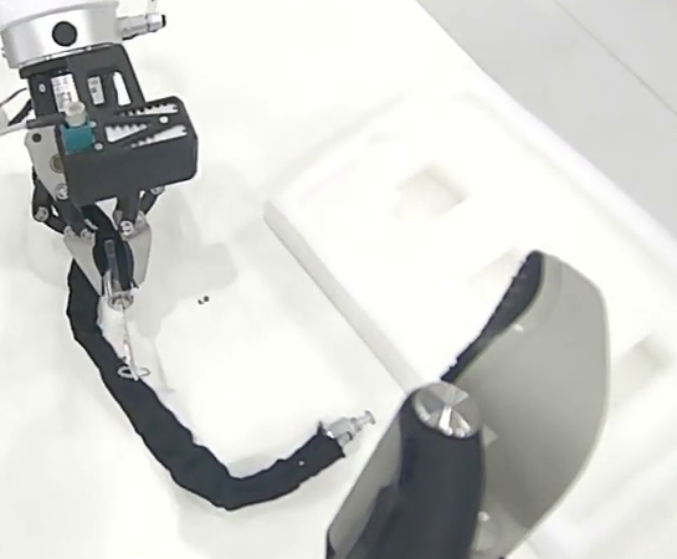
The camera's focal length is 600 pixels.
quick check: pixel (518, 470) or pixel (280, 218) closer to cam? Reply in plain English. For pixel (518, 470) versus pixel (280, 218), closer to the camera is pixel (518, 470).
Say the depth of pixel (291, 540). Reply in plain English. The camera sees pixel (291, 540) at a depth of 430 mm.
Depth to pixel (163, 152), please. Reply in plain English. Pixel (163, 152) appears at a camera distance of 272 mm.
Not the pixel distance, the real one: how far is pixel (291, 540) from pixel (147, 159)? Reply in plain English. In the real scene, pixel (291, 540) and pixel (147, 159) are separated by 293 mm, point to point.
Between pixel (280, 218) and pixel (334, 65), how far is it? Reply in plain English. A string stretched from pixel (334, 65) to pixel (280, 218) would measure 175 mm.
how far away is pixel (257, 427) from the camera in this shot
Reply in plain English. The camera's distance to pixel (257, 427) comes out to 451 mm.
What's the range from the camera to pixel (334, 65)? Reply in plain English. From the viewpoint of this photo, pixel (334, 65) is 562 mm away.
